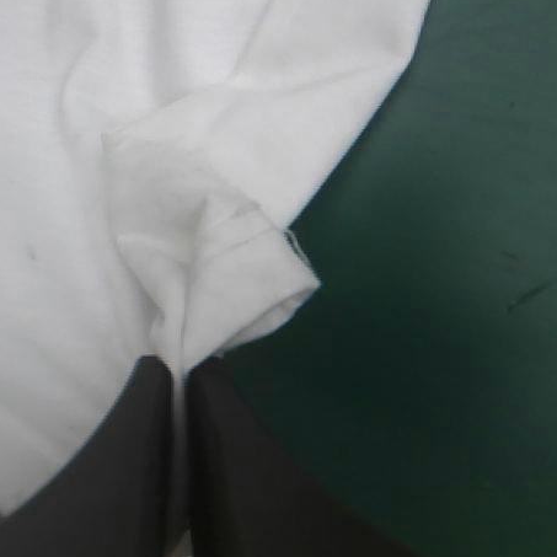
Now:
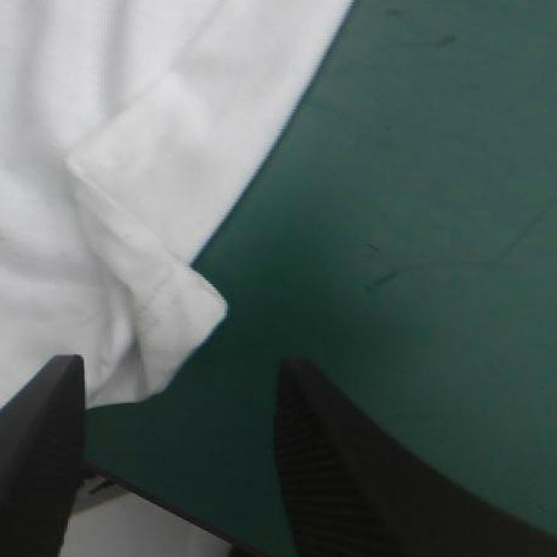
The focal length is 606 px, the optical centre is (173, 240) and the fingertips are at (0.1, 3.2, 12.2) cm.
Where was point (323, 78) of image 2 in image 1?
[423, 48]
